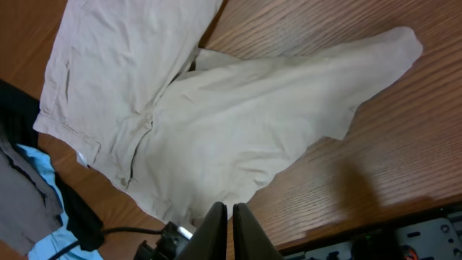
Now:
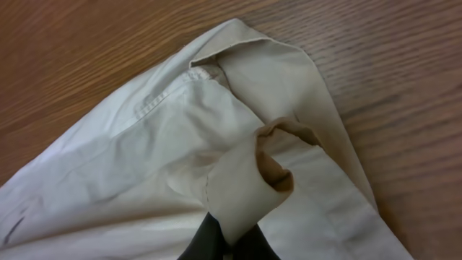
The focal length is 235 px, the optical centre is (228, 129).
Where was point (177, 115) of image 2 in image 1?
out of view
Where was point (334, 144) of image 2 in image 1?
out of view
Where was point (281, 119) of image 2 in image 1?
out of view
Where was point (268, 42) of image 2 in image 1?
out of view
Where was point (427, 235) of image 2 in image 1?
out of view
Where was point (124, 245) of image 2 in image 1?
[131, 67]
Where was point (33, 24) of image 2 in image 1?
out of view
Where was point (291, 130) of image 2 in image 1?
out of view
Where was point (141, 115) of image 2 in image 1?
out of view
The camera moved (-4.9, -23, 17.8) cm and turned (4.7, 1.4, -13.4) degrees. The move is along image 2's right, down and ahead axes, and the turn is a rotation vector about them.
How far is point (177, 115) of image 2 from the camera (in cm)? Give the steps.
Match in image 1: out of view, so can't triangulate
Depth by eye ≈ 20.2 cm
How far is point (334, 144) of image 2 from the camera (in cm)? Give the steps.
Match in image 1: out of view, so can't triangulate
Depth by eye ≈ 16.9 cm
